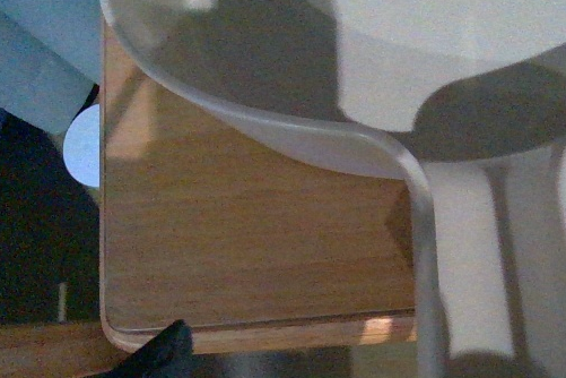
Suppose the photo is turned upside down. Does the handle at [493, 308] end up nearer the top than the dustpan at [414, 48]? yes
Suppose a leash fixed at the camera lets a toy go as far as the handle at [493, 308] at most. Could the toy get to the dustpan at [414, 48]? no
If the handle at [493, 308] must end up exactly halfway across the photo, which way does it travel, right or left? left
